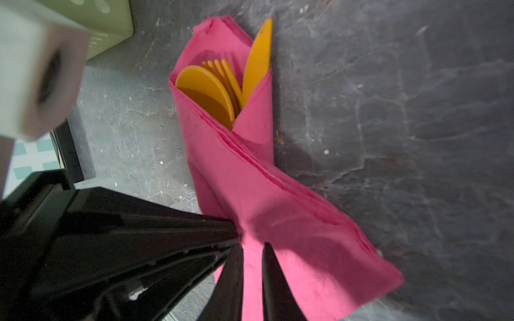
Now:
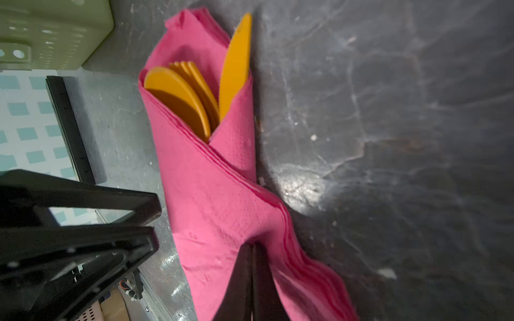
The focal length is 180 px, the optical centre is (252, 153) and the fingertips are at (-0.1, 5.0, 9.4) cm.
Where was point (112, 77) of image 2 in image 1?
[123, 79]
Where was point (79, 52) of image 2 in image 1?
[89, 52]
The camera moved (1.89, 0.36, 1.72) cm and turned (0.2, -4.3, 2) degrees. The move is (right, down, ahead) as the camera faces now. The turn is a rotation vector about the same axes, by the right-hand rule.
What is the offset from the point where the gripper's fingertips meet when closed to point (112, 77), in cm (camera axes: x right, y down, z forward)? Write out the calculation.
Match in image 1: (123, 79)
Lens distortion: small
Without the rotation = (123, 79) rotated by (-0.2, 4.3, -2) degrees = (140, 87)
Shift in x = 140 - 112 = 28 px
Pixels from centre = 140 - 252 = -112 px
Depth = (focal length * move right - pixels from centre * move ahead) / shift = (180 * 1.89 - (-112) * 1.72) / 28 = (340.2 - (-192.64)) / 28 = 532.84 / 28 = 19.0 cm
Right of the camera ~ -14.9 cm
Down from the camera ~ -7.5 cm
Offset = (right, down, depth) - fingertips = (-14.9, -7.5, 19.0) - (-0.1, 5.0, 9.4) = (-14.8, -12.5, 9.6) cm
Is that point where the fingertips would close? no
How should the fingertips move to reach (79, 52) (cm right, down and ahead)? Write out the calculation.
Match in image 1: (89, 52)
Lens distortion: small
Without the rotation = (89, 52) rotated by (-0.2, 4.3, -2) degrees = (109, 64)
Shift in x = 109 - 79 = 30 px
Pixels from centre = 109 - 252 = -143 px
Depth = (focal length * move right - pixels from centre * move ahead) / shift = (180 * 1.89 - (-143) * 1.72) / 30 = (340.2 - (-245.96)) / 30 = 586.16 / 30 = 19.5 cm
Right of the camera ~ -18.8 cm
Down from the camera ~ -10.3 cm
Offset = (right, down, depth) - fingertips = (-18.8, -10.3, 19.5) - (-0.1, 5.0, 9.4) = (-18.7, -15.3, 10.1) cm
Is that point where the fingertips would close? no
